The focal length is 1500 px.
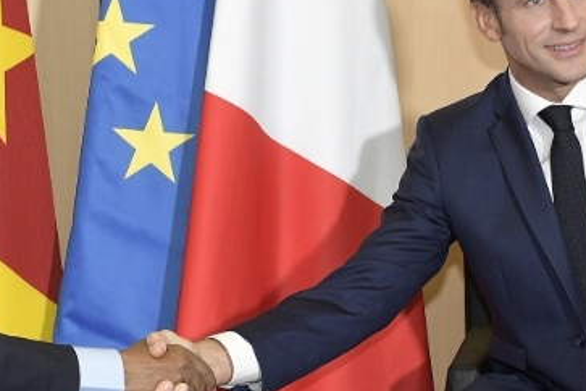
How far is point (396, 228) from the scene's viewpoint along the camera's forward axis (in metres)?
3.04

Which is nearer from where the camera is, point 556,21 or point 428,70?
point 556,21

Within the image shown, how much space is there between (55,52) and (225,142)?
61 cm

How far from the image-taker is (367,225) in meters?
3.27

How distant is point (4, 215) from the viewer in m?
3.12

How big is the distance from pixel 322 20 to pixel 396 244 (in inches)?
20.5

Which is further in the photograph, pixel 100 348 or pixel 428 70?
pixel 428 70

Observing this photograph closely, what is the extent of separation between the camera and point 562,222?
9.42 ft

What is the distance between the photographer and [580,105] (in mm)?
2949

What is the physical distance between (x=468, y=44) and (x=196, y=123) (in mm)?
841

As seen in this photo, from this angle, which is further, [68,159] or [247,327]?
[68,159]

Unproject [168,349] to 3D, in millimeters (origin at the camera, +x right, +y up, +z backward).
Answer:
(-240, -298, -2872)

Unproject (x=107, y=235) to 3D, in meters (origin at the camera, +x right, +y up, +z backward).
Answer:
(-0.39, -0.08, -3.14)

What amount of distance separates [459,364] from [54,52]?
3.96ft

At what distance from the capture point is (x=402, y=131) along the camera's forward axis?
3.44 m

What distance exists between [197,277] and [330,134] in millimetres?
429

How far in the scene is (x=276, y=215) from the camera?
322 centimetres

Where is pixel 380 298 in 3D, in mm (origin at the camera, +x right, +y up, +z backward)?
(175, -206, -3013)

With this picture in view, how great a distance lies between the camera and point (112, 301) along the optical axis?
10.3 feet

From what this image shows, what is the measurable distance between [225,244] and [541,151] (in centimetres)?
68

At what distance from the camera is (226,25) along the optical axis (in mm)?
3113
